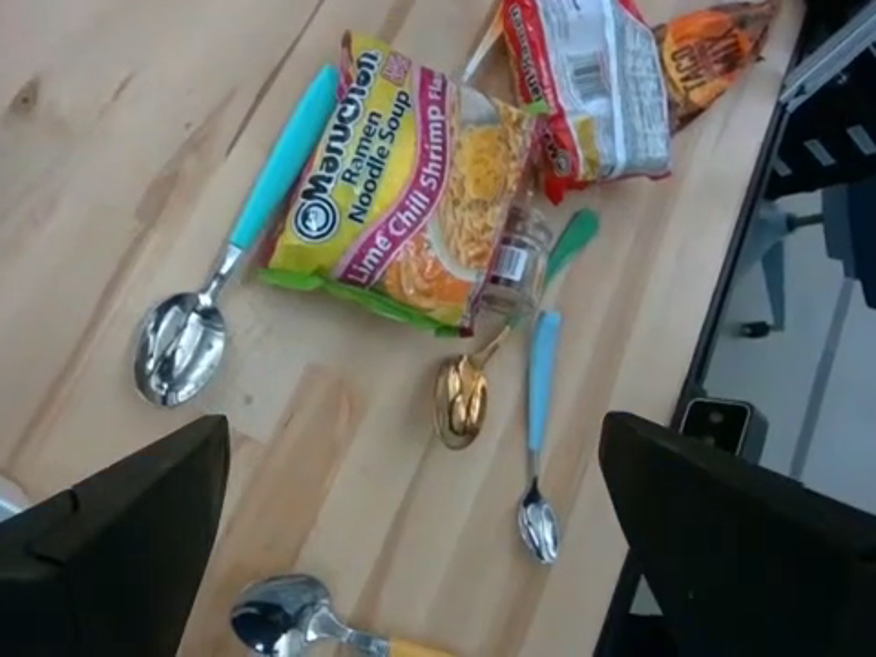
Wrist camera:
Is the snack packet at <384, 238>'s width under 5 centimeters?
Nope
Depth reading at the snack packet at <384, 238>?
28.4 centimeters
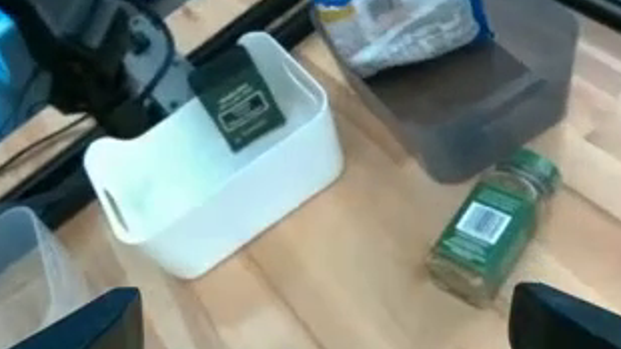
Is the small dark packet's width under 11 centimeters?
Yep
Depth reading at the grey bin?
45.6 centimeters
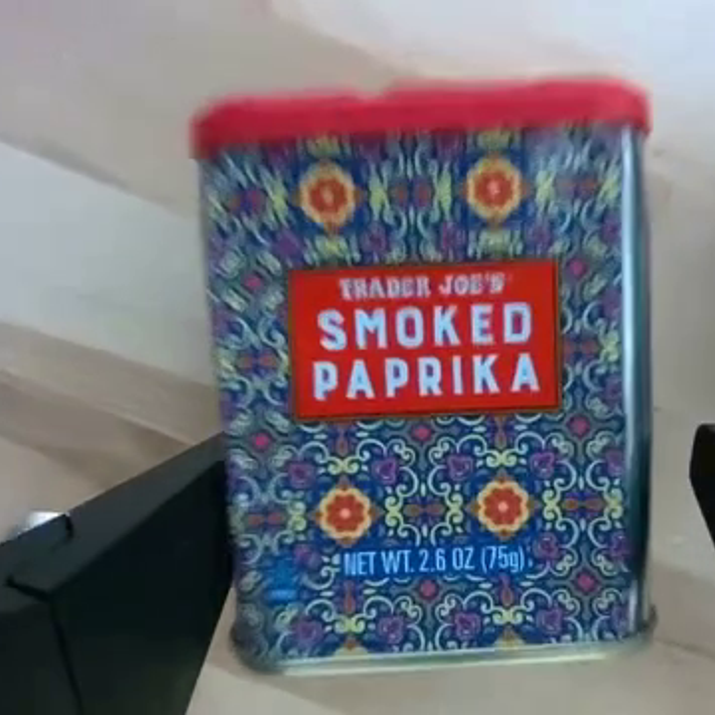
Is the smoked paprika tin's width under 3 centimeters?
Nope
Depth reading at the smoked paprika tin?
8.1 centimeters
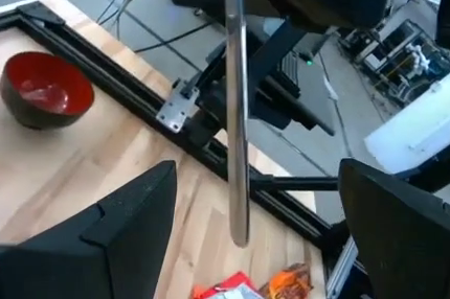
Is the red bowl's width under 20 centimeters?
Yep
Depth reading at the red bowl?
47.9 centimeters
